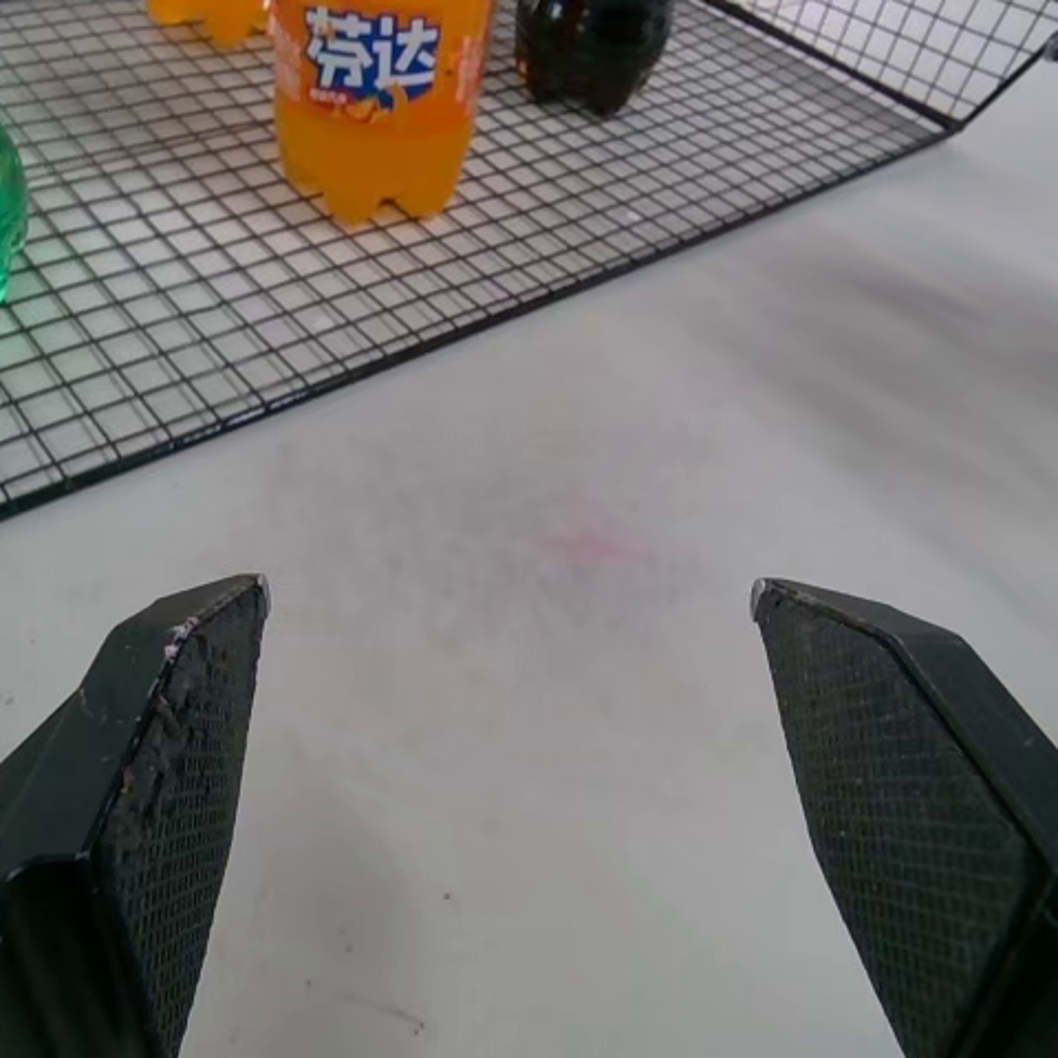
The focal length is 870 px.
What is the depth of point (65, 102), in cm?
30.7
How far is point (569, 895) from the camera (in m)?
0.151
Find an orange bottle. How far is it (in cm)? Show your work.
Location: (373, 76)
Edges: (276, 112), (472, 112)
Apparent span = 472 - 276 = 196 px
True span ≈ 5.9 cm
Distance from the camera = focal length × true span / apparent span = 870 × 5.9 / 196 = 26.2 cm
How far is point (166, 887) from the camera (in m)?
0.069
